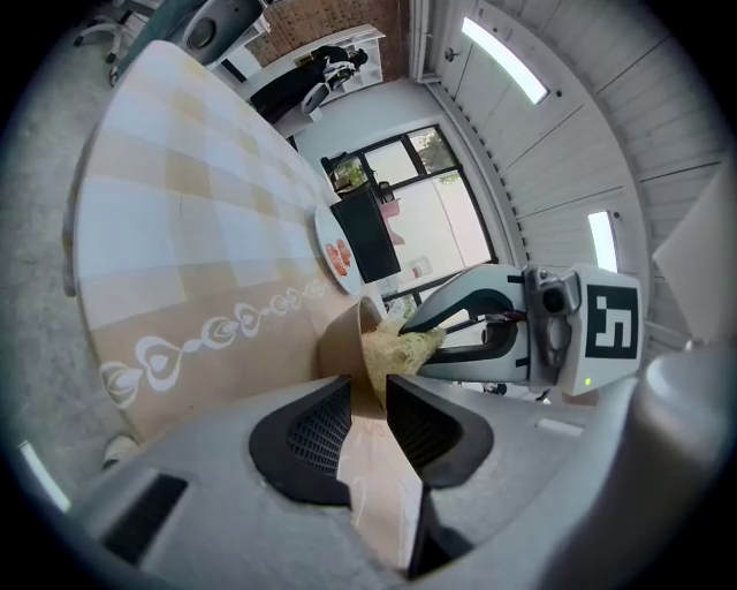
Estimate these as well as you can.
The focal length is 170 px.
what is distance of the round bowl @ (341,343) to the camera
(Unit: feet)
0.4

Say the depth of the point at (234,178). (Unit: feet)
0.3

Camera distance of the point at (515,219)? (Unit: feet)
6.9

